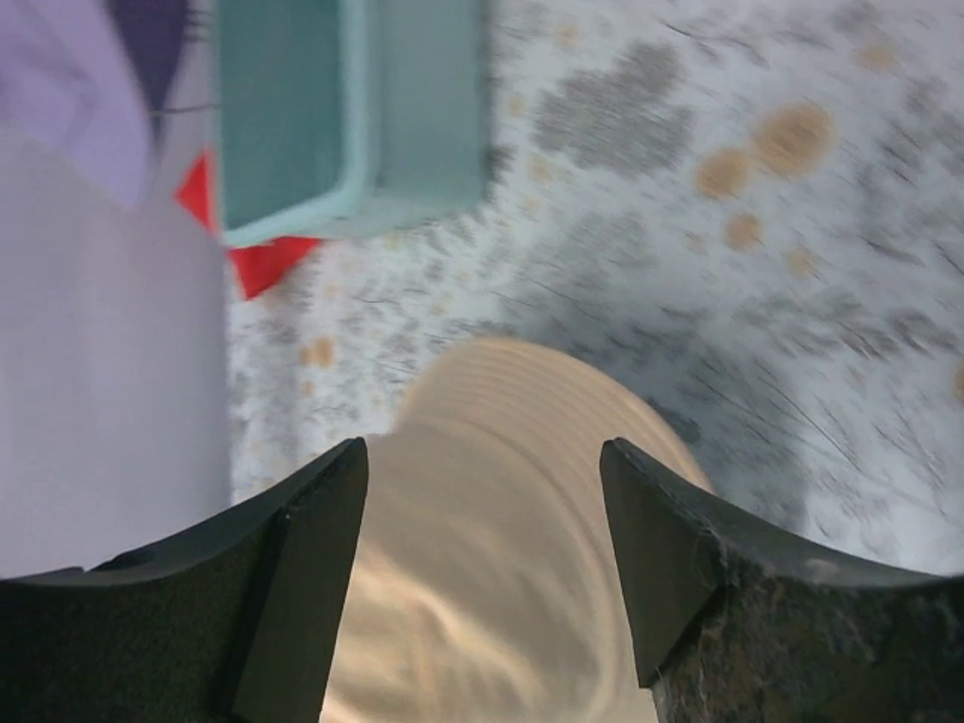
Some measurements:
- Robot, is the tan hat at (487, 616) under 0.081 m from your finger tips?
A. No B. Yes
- A
